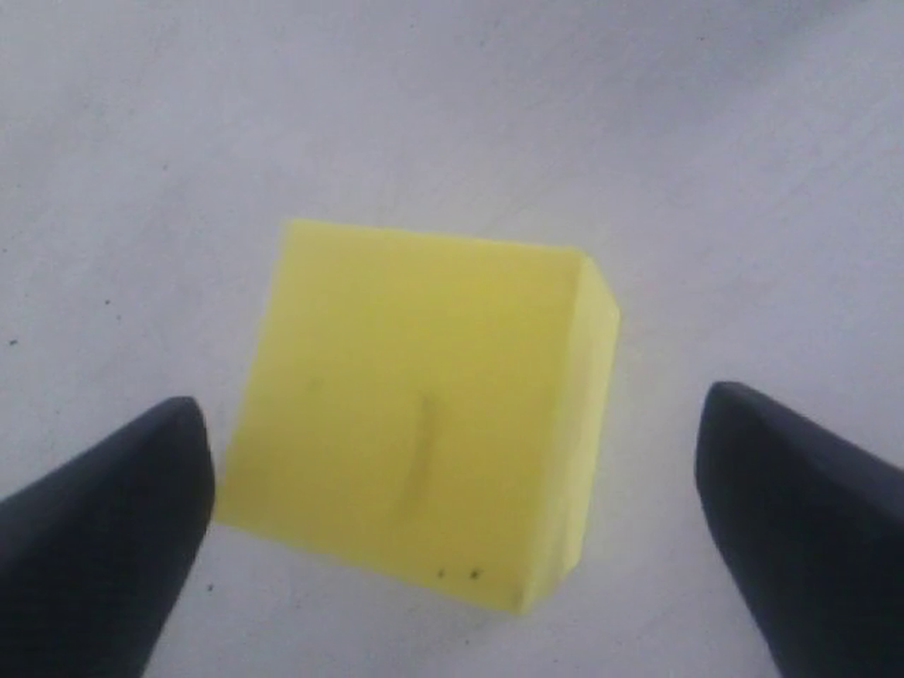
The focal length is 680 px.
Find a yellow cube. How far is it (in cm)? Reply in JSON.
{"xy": [411, 355], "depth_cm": 11.8}
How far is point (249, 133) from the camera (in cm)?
22.7
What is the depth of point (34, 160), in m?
0.26
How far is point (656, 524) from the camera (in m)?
0.16
